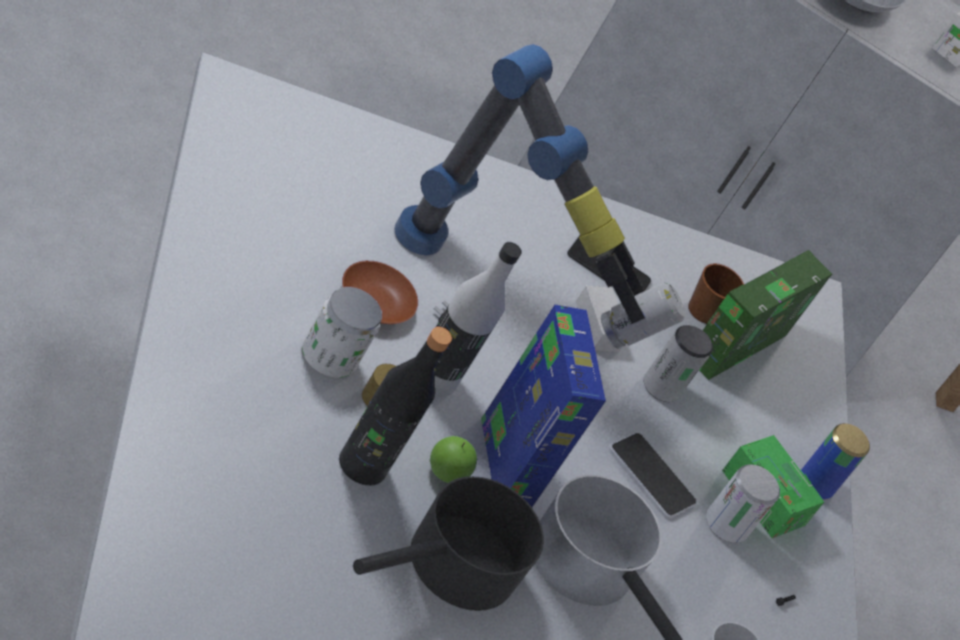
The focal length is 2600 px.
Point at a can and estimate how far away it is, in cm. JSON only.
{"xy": [678, 363], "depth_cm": 406.7}
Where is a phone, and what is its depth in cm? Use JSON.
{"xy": [653, 475], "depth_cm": 400.4}
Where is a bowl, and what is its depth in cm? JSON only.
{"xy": [384, 289], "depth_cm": 403.8}
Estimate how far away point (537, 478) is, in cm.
379.3
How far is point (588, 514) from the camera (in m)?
3.891
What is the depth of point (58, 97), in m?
5.289
